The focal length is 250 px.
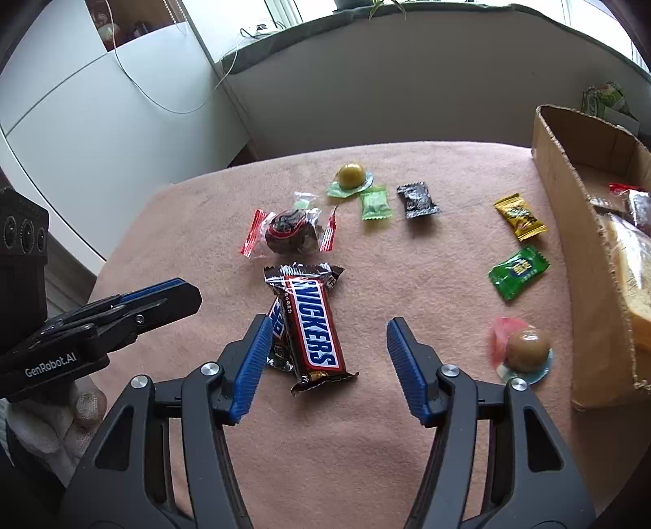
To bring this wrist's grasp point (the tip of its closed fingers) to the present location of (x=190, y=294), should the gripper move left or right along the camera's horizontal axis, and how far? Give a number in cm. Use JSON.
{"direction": "left", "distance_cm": 7.6}

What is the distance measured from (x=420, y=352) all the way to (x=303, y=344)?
64 millimetres

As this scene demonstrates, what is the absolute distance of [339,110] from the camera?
0.627m

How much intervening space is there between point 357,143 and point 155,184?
1.890 ft

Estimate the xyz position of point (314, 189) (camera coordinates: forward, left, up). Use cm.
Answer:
(25.2, 1.3, 6.9)

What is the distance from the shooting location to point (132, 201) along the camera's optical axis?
42.4 centimetres

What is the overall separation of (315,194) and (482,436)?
0.241 meters

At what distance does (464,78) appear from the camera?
0.441 metres

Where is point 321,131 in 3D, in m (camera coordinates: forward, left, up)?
(0.701, 0.017, 0.383)

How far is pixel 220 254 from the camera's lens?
240 mm

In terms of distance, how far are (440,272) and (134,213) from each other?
584mm

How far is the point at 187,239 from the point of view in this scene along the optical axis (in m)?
0.280

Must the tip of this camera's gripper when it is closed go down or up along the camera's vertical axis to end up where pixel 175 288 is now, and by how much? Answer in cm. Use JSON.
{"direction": "up", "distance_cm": 2.0}

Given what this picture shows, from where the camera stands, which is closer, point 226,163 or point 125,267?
point 125,267

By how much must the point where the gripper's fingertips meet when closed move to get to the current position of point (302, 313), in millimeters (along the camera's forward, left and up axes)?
(4, 14, 6)

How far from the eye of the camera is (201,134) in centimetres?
58.5

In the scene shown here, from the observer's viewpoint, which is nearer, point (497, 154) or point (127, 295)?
point (127, 295)

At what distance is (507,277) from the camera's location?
0.432 ft

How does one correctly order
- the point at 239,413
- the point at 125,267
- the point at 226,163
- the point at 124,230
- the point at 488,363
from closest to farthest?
the point at 239,413 → the point at 488,363 → the point at 125,267 → the point at 124,230 → the point at 226,163

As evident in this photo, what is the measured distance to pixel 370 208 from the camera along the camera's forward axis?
0.203 meters

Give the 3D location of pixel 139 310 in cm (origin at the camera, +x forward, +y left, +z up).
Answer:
(9.8, 9.4, -2.7)

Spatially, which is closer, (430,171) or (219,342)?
(219,342)

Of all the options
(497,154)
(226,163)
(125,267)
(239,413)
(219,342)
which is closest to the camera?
(239,413)

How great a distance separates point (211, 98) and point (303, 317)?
0.759 m

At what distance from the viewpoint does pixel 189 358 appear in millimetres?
173

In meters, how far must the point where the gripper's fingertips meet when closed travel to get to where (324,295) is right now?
0.020

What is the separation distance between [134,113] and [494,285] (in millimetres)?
697
